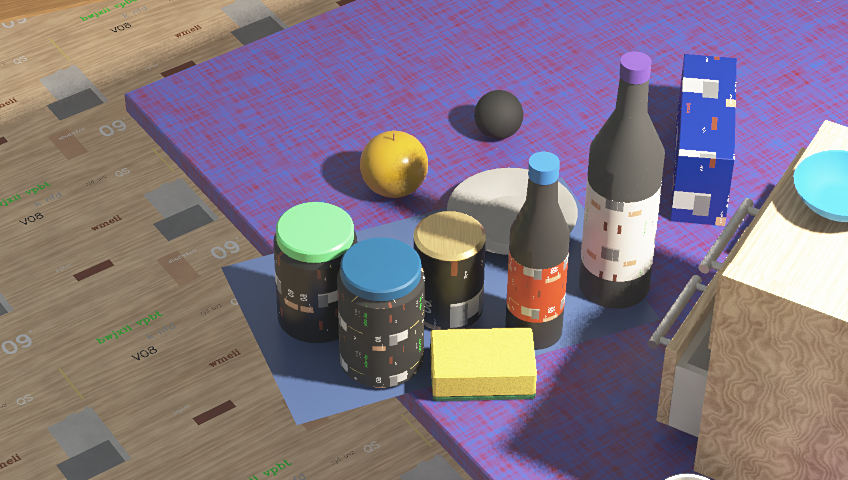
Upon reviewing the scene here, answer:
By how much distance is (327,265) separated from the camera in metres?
2.067

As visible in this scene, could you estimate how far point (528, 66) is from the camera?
2490 millimetres

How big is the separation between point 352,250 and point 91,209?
1314mm

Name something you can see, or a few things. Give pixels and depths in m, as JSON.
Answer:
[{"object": "ball", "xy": [498, 114], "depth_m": 2.349}, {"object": "bottle", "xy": [539, 256], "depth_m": 2.050}]

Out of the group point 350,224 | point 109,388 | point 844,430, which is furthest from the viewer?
point 109,388

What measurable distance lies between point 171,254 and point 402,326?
4.008 ft

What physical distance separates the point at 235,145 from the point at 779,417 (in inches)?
30.19

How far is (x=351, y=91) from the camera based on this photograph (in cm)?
245.2

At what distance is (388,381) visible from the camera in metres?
2.085

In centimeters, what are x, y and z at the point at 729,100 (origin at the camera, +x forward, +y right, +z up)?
(229.1, 33.9, 15.5)

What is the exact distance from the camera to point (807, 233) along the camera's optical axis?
188.3 centimetres

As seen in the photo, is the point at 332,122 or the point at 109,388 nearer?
the point at 332,122

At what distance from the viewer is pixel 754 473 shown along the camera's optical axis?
6.491 feet

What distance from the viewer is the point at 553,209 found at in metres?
2.032

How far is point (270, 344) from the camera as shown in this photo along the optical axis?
214.3 centimetres

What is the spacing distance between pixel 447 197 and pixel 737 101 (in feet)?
1.267

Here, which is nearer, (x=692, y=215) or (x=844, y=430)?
(x=844, y=430)

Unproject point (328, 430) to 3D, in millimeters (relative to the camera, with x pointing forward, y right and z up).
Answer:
(2936, -136, -271)
